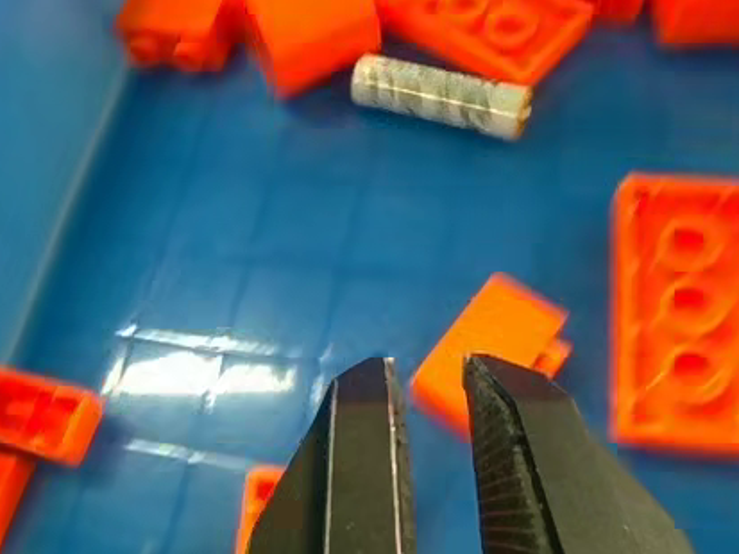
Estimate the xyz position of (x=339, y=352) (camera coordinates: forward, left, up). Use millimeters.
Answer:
(184, 8, -20)

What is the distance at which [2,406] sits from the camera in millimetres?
171

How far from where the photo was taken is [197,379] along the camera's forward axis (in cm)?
18.4

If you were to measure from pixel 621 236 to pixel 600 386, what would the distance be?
0.119ft

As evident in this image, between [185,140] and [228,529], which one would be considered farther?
[185,140]

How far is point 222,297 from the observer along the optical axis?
196mm

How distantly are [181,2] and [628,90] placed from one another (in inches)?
5.52

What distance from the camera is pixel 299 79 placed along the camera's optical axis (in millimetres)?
216

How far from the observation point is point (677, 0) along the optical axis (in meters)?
0.201

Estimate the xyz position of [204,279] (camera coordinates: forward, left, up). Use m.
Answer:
(0.200, 0.047, -0.001)

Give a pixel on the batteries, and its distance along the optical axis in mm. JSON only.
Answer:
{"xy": [437, 93], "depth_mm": 205}

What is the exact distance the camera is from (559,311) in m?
0.179

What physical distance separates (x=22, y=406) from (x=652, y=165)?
177 mm

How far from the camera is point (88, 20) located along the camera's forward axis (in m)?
0.217

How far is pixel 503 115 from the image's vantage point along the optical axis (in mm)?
199

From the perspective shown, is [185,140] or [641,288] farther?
[185,140]

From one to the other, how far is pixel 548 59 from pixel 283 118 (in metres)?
0.079
